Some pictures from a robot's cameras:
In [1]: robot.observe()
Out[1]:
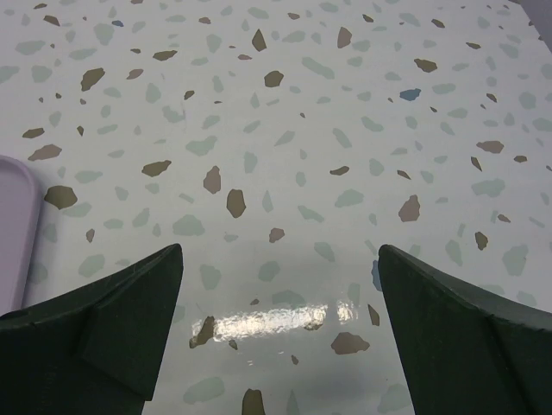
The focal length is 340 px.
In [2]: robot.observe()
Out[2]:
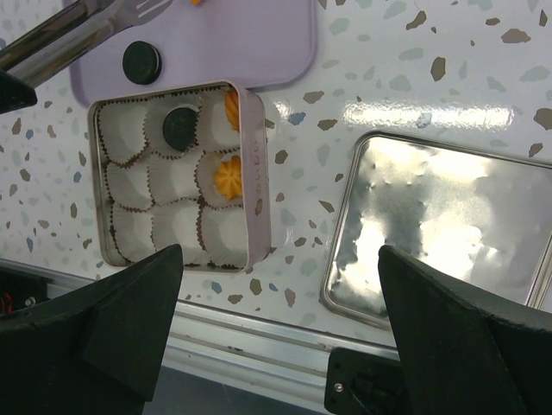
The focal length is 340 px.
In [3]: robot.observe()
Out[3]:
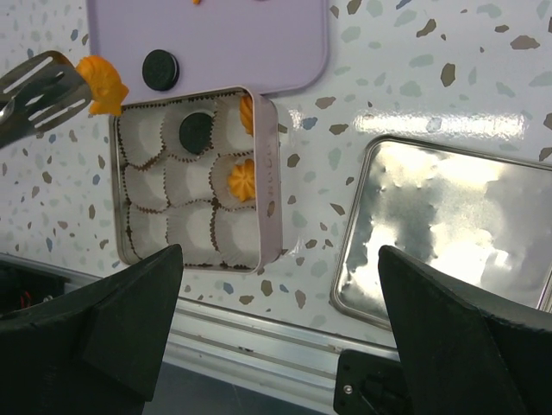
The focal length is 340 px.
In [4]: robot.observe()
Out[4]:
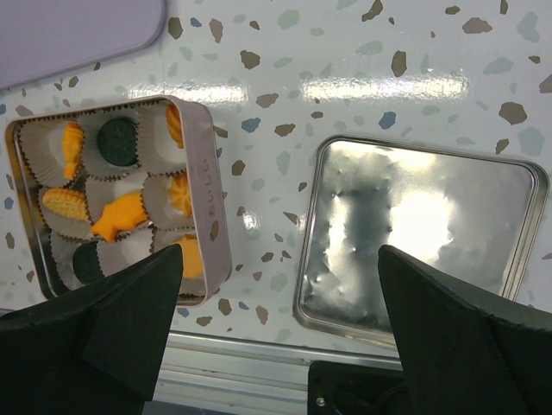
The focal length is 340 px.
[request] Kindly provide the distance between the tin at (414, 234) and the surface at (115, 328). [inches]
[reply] 10.5
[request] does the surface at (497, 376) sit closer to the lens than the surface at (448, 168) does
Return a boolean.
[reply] true
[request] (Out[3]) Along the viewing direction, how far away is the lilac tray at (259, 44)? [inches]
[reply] 14.2
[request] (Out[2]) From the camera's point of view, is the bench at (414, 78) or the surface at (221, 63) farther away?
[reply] surface at (221, 63)
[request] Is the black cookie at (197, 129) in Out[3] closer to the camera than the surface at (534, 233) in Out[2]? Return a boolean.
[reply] false
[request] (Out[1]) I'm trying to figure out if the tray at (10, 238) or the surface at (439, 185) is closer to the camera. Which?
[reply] tray at (10, 238)
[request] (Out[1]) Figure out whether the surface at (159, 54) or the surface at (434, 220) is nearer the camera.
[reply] surface at (434, 220)
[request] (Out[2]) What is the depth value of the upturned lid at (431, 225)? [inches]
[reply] 12.4
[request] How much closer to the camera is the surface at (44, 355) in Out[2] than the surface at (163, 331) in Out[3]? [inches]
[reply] 2.5
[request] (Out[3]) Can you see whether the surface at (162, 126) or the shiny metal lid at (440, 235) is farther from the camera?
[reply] surface at (162, 126)
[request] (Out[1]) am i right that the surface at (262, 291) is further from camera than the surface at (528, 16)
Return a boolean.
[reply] false
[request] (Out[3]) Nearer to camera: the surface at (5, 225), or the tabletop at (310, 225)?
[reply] tabletop at (310, 225)
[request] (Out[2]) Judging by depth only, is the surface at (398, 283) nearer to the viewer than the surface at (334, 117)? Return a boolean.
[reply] true
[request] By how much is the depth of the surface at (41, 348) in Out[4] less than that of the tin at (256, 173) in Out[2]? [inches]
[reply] 10.7
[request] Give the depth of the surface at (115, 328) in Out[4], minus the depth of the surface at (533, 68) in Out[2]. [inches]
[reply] -7.4
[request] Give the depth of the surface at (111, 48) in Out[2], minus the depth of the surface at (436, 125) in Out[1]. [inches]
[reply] 5.6
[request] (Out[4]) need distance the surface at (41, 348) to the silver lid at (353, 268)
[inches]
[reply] 11.1
